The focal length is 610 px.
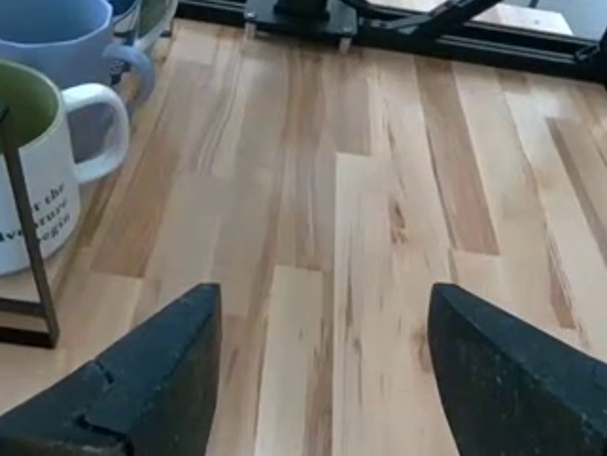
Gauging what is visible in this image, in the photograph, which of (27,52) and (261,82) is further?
(261,82)

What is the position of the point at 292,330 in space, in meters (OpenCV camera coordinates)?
(-0.008, 0.067, 0.407)

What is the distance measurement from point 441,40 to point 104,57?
443 millimetres

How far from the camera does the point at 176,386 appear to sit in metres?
0.073

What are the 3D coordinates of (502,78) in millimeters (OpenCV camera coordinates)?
(223, -169, 692)

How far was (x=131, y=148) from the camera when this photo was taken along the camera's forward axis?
1.674 ft

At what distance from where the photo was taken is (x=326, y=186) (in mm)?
515

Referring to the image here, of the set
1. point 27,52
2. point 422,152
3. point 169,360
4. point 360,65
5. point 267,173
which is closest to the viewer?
point 169,360

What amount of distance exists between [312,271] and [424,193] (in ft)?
0.459

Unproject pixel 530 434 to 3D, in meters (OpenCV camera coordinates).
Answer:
(0.027, 0.025, 0.075)

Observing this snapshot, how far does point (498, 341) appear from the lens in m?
0.083

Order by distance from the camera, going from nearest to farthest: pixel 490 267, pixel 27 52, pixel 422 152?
pixel 27 52
pixel 490 267
pixel 422 152

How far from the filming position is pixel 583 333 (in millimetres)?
445

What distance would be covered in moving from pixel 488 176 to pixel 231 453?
0.345m

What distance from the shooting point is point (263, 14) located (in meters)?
0.669

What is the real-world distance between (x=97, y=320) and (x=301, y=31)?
1.361 ft

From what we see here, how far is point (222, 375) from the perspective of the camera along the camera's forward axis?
375mm

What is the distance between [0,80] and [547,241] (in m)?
0.420

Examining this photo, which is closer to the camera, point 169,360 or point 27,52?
point 169,360

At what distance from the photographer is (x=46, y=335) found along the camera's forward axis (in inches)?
14.16

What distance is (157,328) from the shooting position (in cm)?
8.5

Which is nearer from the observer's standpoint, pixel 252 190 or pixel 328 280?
pixel 328 280
